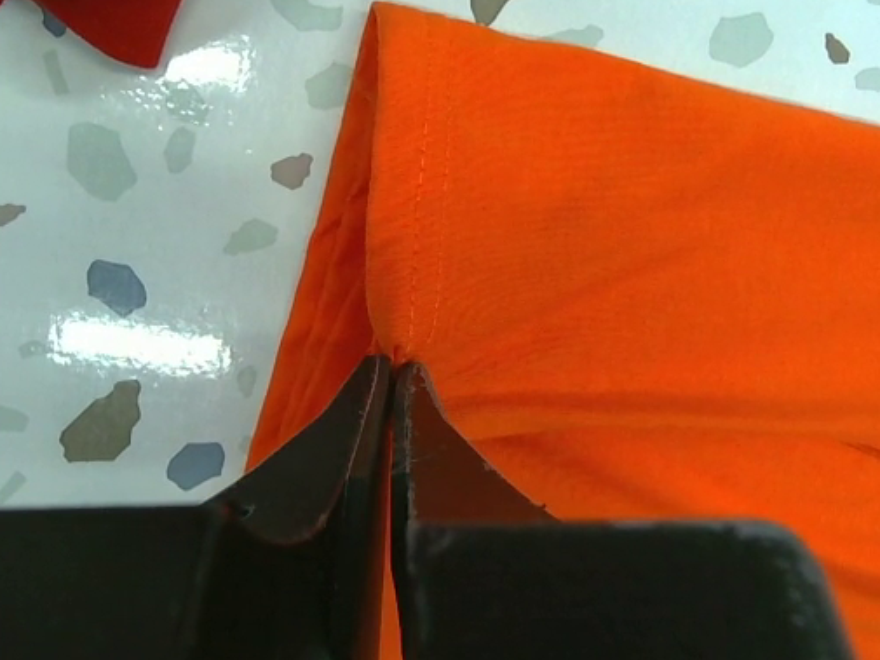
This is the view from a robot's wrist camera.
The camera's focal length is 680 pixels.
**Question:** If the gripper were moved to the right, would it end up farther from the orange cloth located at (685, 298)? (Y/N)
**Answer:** N

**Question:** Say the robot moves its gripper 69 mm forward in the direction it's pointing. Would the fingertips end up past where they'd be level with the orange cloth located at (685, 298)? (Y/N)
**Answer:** Y

